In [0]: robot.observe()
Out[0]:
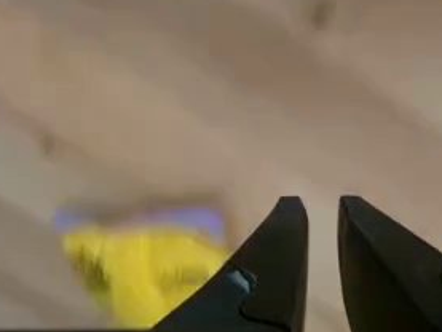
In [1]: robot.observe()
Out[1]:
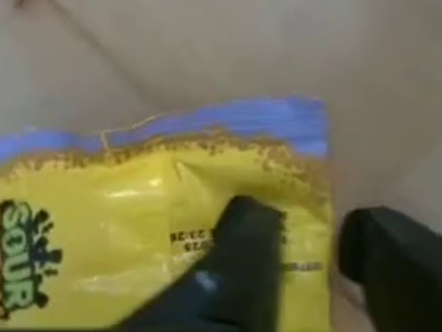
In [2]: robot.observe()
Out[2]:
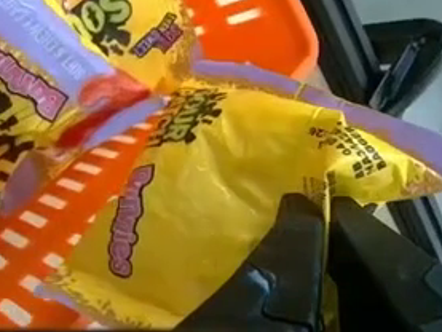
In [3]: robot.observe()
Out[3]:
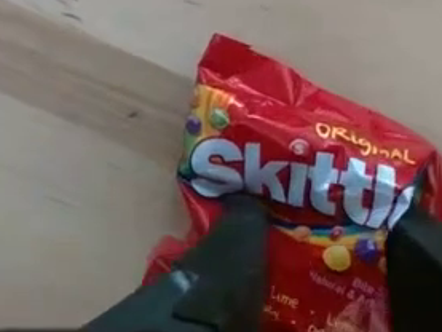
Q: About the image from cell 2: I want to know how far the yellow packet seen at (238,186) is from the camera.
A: 11.1 cm
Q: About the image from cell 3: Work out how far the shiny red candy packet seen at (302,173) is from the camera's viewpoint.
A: 8.8 cm
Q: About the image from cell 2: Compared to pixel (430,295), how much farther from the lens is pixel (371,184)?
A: 4.1 cm
